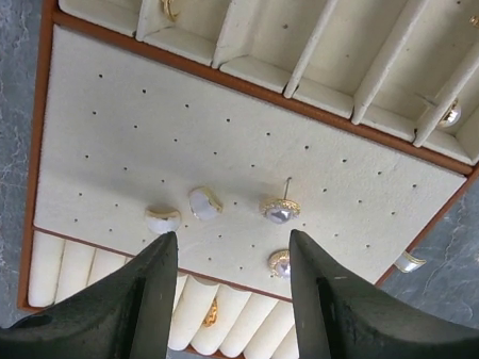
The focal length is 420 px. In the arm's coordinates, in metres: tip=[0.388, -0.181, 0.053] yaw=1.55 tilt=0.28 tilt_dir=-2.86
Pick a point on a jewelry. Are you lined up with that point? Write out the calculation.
Jewelry: pixel (281, 209)
Spot straight below the gripper: (236, 209)
Error right in the image: about 0.017 m
Error up in the image: about 0.002 m
Image right, in the arm's axes = (cos(yaw), sin(yaw)) = (cos(1.55), sin(1.55)) = (0.021, 1.000)
Image up, in the arm's axes = (-sin(yaw), cos(yaw)) = (-1.000, 0.021)
Move = error right * image right + error up * image up = 0.017 * (0.021, 1.000) + 0.002 * (-1.000, 0.021) = (-0.002, 0.017) m
Target = tip + move = (0.388, -0.181) + (-0.002, 0.017) = (0.386, -0.164) m
Distance to move = sqrt((-0.002)^2 + 0.017^2) = 0.017 m
Lined up (within 0.02 m)? 0.017 < 0.02, so yes
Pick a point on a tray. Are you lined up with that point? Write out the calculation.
Tray: pixel (104, 113)
Spot straight below the gripper: (236, 209)
Error right in the image: about -0.045 m
Error up in the image: about 0.040 m
Image right, in the arm's axes = (cos(yaw), sin(yaw)) = (cos(1.55), sin(1.55)) = (0.021, 1.000)
Image up, in the arm's axes = (-sin(yaw), cos(yaw)) = (-1.000, 0.021)
Move = error right * image right + error up * image up = -0.045 * (0.021, 1.000) + 0.040 * (-1.000, 0.021) = (-0.041, -0.044) m
Target = tip + move = (0.388, -0.181) + (-0.041, -0.044) = (0.347, -0.225) m
Distance to move = sqrt((-0.041)^2 + (-0.044)^2) = 0.060 m
Lined up (within 0.02 m)? 0.060 >= 0.02, so no
